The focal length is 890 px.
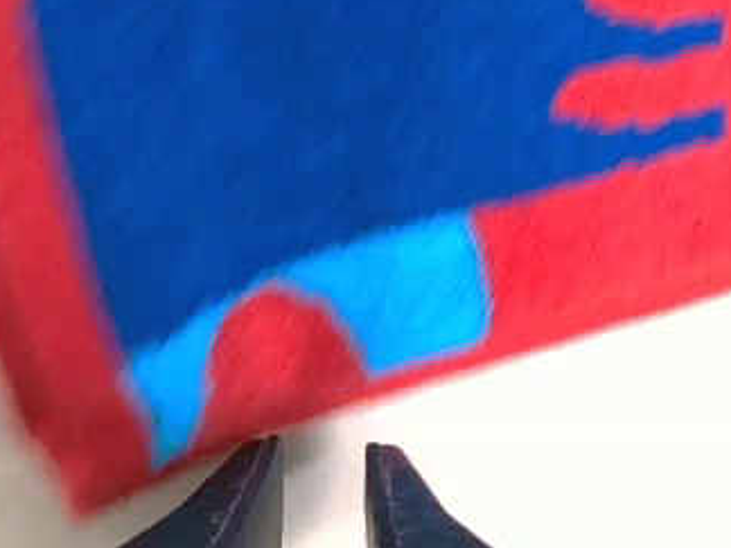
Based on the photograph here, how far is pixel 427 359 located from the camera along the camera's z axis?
15.6 centimetres

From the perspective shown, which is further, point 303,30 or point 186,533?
point 303,30

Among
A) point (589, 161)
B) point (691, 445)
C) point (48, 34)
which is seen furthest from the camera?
point (691, 445)

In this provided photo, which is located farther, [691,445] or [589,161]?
[691,445]

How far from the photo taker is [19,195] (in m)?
0.125

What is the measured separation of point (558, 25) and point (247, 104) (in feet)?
0.168

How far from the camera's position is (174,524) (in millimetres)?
103

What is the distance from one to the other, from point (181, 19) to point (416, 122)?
38mm

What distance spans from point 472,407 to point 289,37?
0.077 meters

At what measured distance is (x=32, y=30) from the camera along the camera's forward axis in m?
0.122

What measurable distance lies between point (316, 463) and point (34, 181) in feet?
0.227

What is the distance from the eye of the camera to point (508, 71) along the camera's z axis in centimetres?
14.3

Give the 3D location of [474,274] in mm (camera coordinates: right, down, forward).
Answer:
(19, 0, 155)

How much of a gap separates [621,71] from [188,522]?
0.333 feet

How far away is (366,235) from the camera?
0.140m

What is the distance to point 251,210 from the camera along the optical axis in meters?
0.137

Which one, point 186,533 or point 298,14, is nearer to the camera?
point 186,533

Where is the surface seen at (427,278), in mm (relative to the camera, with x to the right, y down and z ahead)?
(10, 1, 145)

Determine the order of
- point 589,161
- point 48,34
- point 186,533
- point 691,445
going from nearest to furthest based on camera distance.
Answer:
point 186,533 → point 48,34 → point 589,161 → point 691,445

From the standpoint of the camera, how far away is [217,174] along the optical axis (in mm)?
134

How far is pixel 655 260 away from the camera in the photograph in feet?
0.558

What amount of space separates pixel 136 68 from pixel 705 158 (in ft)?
0.339

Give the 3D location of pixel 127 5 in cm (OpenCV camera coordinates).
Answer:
(-3.3, -3.7, 12.6)
